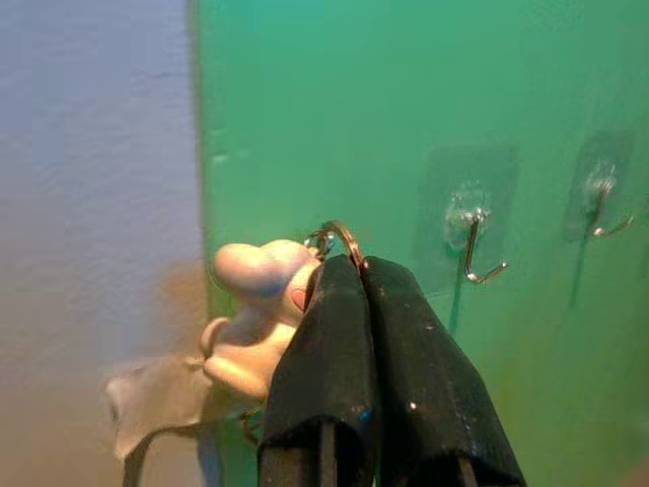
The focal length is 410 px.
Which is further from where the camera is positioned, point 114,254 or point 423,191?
point 423,191

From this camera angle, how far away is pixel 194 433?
146 millimetres

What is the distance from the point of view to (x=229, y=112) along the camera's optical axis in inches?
4.50

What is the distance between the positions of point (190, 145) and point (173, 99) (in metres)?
0.01

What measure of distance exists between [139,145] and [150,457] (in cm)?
10.5

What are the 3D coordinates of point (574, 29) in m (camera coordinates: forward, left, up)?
(0.180, -0.107, 0.093)

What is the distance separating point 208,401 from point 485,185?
0.458 ft

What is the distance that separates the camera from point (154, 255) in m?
0.12

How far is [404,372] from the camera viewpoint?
0.06 metres

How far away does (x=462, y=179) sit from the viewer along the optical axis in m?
0.17

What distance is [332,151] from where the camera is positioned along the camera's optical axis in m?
0.13

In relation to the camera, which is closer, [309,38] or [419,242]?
[309,38]

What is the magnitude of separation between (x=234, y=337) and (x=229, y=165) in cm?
4.9

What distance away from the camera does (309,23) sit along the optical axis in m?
0.12

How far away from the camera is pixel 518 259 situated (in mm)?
212

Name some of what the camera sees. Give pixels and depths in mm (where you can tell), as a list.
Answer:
- cream figure charm (255, 305): 116 mm
- key ring (340, 233)

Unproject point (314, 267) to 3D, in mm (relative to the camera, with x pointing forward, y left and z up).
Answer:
(116, 4, -7)
